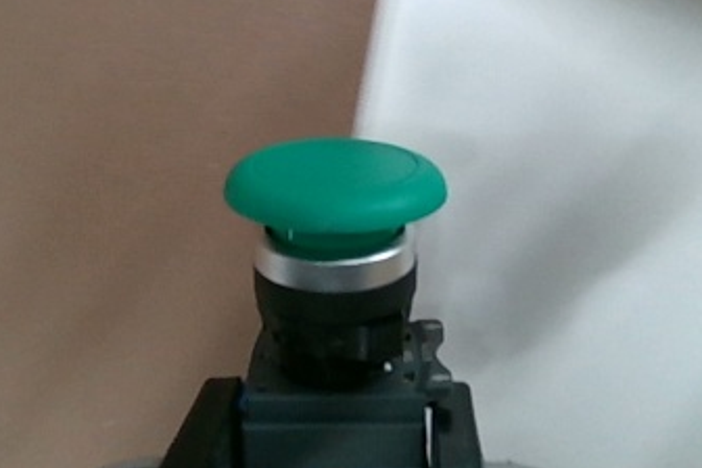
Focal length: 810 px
Looking through the camera, the green-capped button is about 5.5 inches away.
In real life, the green-capped button is about 1.5 inches long.
